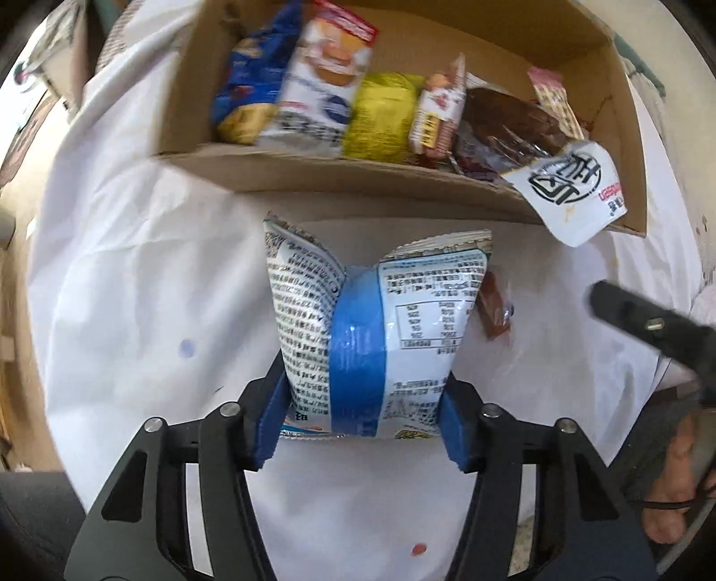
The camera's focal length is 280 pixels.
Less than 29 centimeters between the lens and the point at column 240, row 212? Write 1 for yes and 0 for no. 1
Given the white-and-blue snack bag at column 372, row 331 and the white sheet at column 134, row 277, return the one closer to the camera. the white-and-blue snack bag
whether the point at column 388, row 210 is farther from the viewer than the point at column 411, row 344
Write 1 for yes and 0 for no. 1
